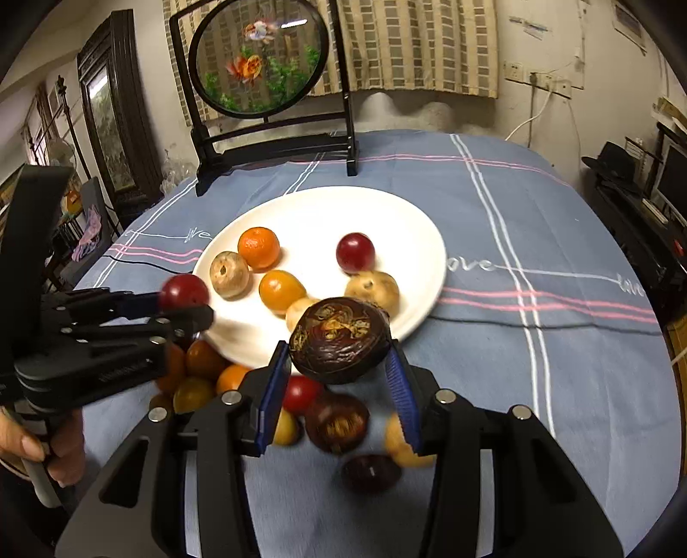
**How far from the camera would you say the dark brown wrinkled fruit at x=340, y=338 is, in mm? Reply in plain English.**
It's roughly 106 millimetres from the lens.

**Depth-wise, the surface at x=337, y=421 or the black stand at x=258, y=60: which comes first? Reply in plain English.**
That would be the surface at x=337, y=421.

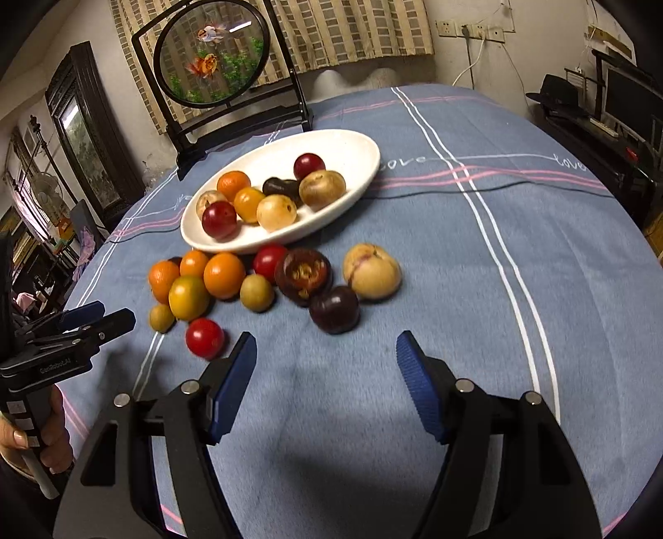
**How far from the camera would you say the white oval plate at x=356, y=153 is, in mm? Reply in plain English.**
It's roughly 297 millimetres from the lens.

**Depth-wise, the surface at x=434, y=403 or the cracked tan fruit at x=371, y=271: which comes first? Reply in plain English.**
That would be the surface at x=434, y=403.

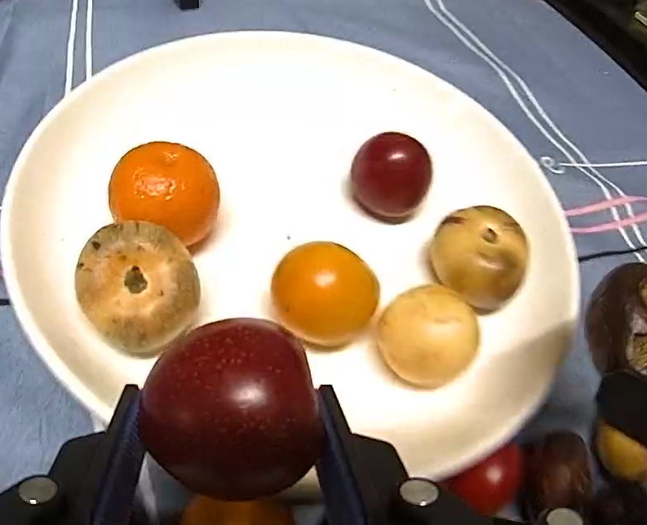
**How far from the camera would you say the orange fruit at x=325, y=291 is, in mm? Reply in plain English.**
It's roughly 170 millimetres from the lens.

**Depth-wise, the dark red plum at x=232, y=407 or the small red plum at x=390, y=175: which comes first? Reply in plain English.**
That would be the dark red plum.

